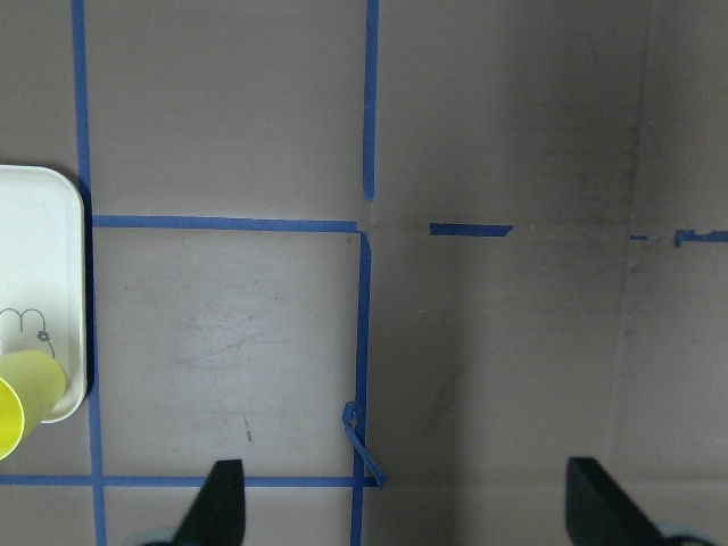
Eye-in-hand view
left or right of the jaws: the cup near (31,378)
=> left
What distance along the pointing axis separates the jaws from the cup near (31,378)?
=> 250 mm
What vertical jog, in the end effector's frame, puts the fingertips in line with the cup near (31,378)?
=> down by 50 mm
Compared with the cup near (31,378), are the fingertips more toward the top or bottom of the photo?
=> bottom
